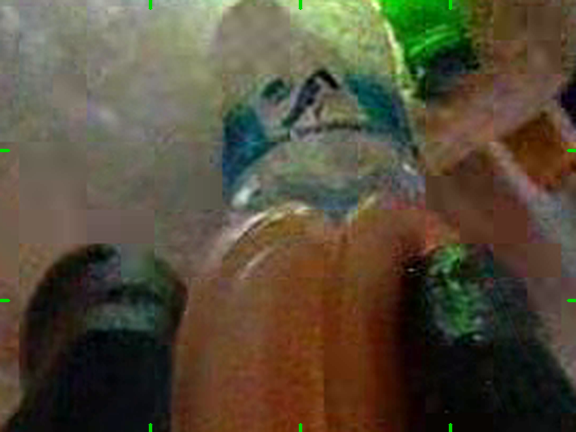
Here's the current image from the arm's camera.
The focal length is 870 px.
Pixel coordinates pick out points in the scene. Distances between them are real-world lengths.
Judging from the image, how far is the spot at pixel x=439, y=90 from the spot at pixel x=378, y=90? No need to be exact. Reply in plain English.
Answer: The distance of the spot at pixel x=439, y=90 from the spot at pixel x=378, y=90 is about 162 millimetres.
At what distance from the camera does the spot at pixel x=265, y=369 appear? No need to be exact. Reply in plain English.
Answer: The spot at pixel x=265, y=369 has a depth from the camera of 77 millimetres.
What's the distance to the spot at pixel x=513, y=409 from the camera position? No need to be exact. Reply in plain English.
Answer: From the viewpoint of this photo, the spot at pixel x=513, y=409 is 66 millimetres away.
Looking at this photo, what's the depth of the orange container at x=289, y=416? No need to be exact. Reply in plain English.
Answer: Measured from the camera, the orange container at x=289, y=416 is 74 millimetres away.
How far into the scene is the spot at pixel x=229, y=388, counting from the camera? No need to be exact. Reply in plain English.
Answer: Seen from the camera, the spot at pixel x=229, y=388 lies at a depth of 77 millimetres.
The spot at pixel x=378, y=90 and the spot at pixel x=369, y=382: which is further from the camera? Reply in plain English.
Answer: Depth comparison of the spot at pixel x=378, y=90 and the spot at pixel x=369, y=382: the farther is the spot at pixel x=378, y=90.
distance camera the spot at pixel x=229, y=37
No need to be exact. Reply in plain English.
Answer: The estimated depth of the spot at pixel x=229, y=37 from the camera is 234 millimetres.
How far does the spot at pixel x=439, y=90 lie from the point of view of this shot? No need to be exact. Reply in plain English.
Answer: In this image, the depth of the spot at pixel x=439, y=90 is roughly 363 millimetres.
